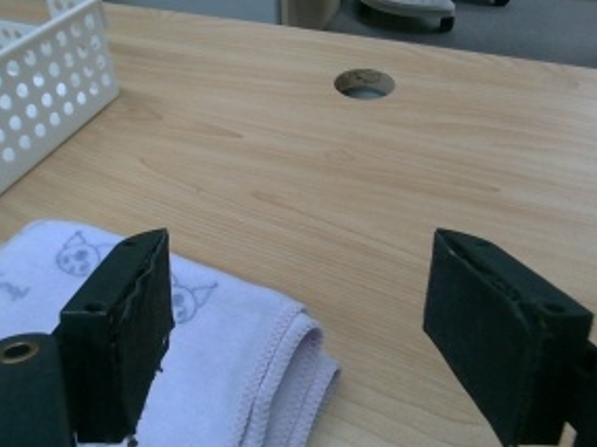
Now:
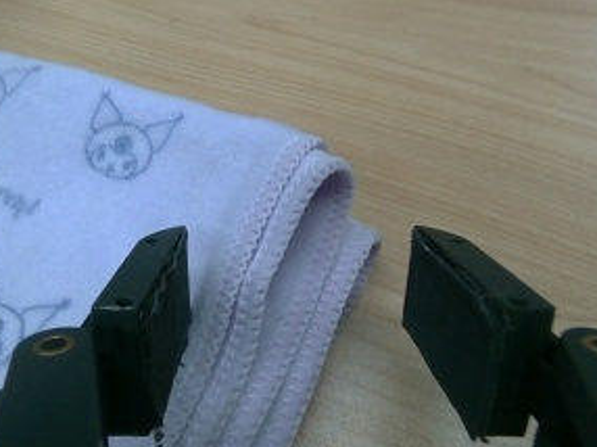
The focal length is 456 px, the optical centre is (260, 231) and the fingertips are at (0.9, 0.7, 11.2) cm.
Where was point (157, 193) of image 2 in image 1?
[200, 334]
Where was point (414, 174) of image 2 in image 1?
[365, 318]
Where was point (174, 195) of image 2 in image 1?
[211, 336]
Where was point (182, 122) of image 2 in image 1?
[216, 288]
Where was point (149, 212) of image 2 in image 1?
[195, 346]
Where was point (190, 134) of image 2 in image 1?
[222, 296]
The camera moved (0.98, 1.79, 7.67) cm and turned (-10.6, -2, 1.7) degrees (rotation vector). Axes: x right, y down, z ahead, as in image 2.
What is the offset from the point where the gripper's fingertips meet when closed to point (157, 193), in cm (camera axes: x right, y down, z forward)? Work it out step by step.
Same point in image 1: (200, 334)
Lens distortion: small
Corrected for the turn = (200, 334) rotated by (10.6, 2, -1.7) degrees = (219, 249)
Shift in x = 219 - 157 = 62 px
Pixels from centre = 219 - 260 = -41 px
Depth = (focal length · move right - pixels from centre · move ahead) / shift = (456 · 0.98 - (-41) · 7.67) / 62 = (446.88 - (-314.47)) / 62 = 761.35 / 62 = 12.3 cm
Right of the camera = (x - centre x) · depth / focal length = (157 - 260) · 12.3 / 456 = -2.8 cm
Down from the camera = (y - centre y) · depth / focal length = (193 - 231) · 12.3 / 456 = -1.0 cm
From the fingertips = (right, down, depth) - fingertips = (-2.8, -1.0, 12.3) - (0.9, 0.7, 11.2) = (-3.7, -1.7, 1.1) cm
Is that point where the fingertips would close? no
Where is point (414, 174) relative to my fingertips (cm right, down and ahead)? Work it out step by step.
Same point in image 1: (365, 318)
Lens distortion: small
Corrected for the turn = (365, 318) rotated by (10.6, 2, -1.7) degrees = (381, 230)
Shift in y = 230 - 174 = 56 px
Pixels from centre = 230 - 231 = -1 px
Depth = (focal length · move down - pixels from centre · move ahead) / shift = (456 · 1.79 - (-1) · 7.67) / 56 = (816.24 - (-7.67)) / 56 = 823.91 / 56 = 14.7 cm
Right of the camera = (x - centre x) · depth / focal length = (414 - 260) · 14.7 / 456 = 5.0 cm
Down from the camera = (y - centre y) · depth / focal length = (174 - 231) · 14.7 / 456 = -1.8 cm
From the fingertips = (right, down, depth) - fingertips = (5.0, -1.8, 14.7) - (0.9, 0.7, 11.2) = (4.1, -2.5, 3.5) cm
Is that point where the fingertips would close? no
